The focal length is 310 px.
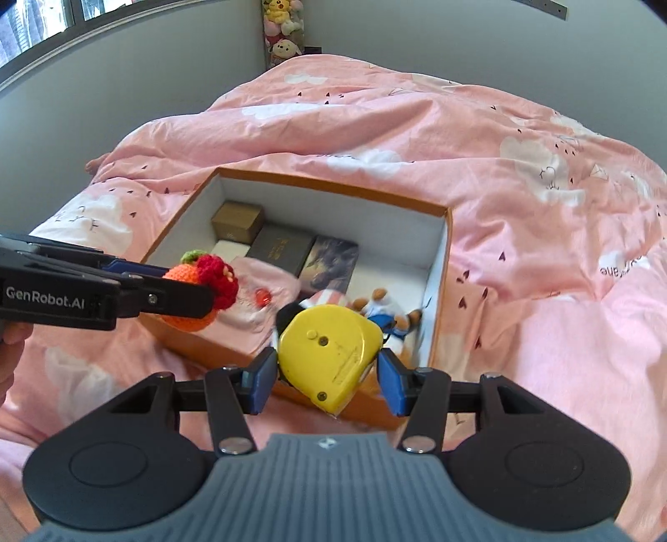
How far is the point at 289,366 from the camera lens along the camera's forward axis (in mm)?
140

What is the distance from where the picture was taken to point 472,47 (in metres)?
1.287

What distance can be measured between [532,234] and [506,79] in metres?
1.612

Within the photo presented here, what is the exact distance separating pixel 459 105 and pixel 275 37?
1.777 meters

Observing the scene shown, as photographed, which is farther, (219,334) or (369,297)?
(369,297)

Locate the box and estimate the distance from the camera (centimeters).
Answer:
(402, 243), 38.1 centimeters

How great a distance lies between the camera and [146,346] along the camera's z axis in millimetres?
338

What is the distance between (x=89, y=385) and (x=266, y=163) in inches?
17.07

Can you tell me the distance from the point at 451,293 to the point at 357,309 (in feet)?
0.380

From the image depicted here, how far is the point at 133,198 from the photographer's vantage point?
450 millimetres

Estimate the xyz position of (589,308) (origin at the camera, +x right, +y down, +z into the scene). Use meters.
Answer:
(0.312, 0.033, 0.277)

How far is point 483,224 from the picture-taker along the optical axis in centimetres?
39.8

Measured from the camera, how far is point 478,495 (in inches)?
1.56

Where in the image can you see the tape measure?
[329,355]

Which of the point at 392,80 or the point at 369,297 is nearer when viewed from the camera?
the point at 369,297

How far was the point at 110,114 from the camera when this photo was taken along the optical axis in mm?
1021

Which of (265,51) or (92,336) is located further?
(265,51)

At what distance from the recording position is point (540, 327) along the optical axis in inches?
10.47

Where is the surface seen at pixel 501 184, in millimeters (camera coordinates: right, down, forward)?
(267, -149, 414)
